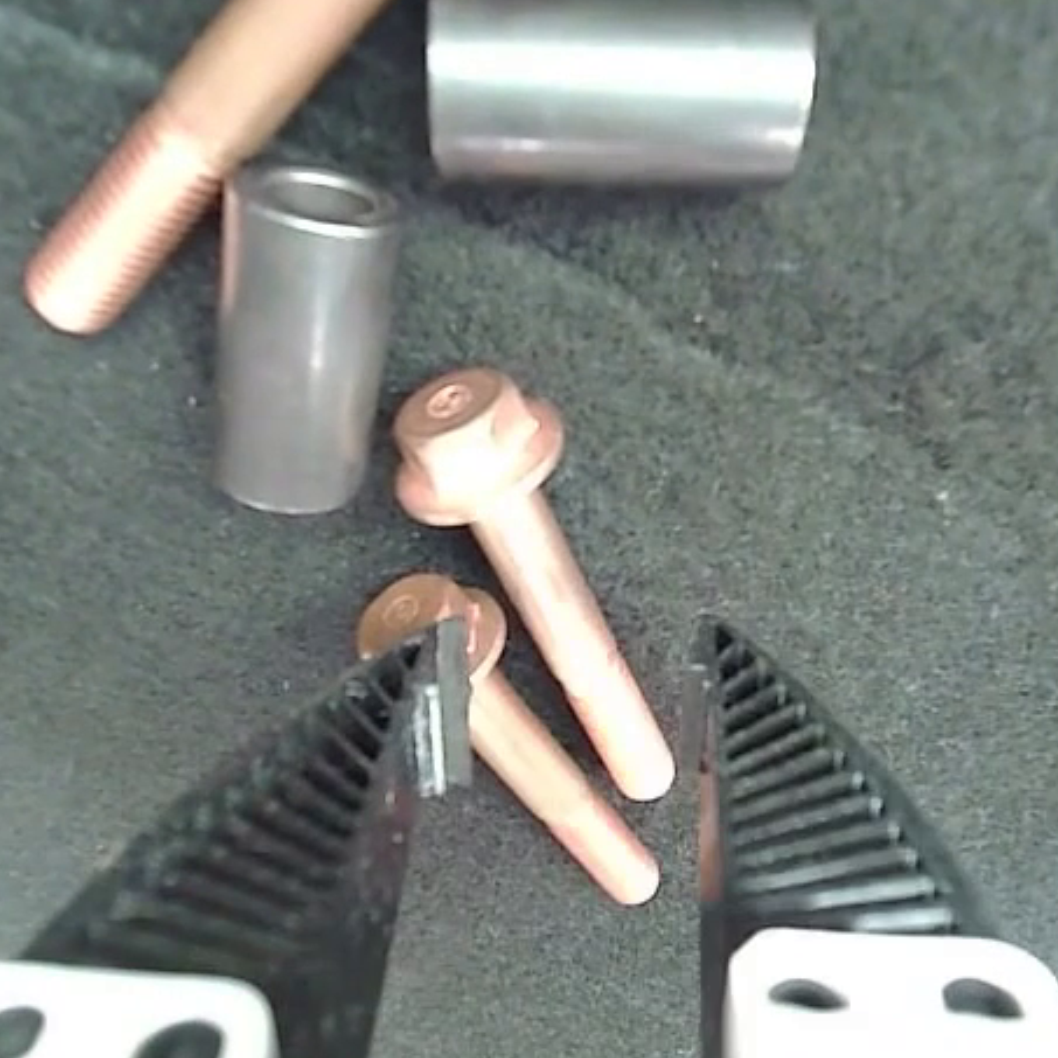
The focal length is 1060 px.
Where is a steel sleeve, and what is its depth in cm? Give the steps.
Position in the image: (307, 344)
Opposite edges: (294, 515), (314, 167)
Apparent size = √((314 - 294)² + (515 - 167)²) = 349 px
True size ≈ 4.0 cm
Depth = focal length · true size / apparent size = 1060 · 4.0 / 349 = 12.1 cm
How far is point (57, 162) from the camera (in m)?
0.118
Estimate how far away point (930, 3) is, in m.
0.102
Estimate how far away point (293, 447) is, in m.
0.122
